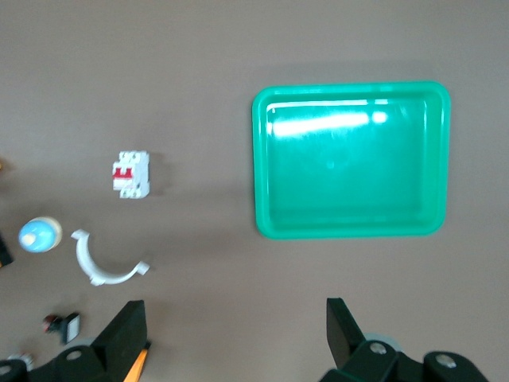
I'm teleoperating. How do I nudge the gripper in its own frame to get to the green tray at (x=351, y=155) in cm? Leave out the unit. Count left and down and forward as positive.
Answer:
-18.4, -8.0, +39.6
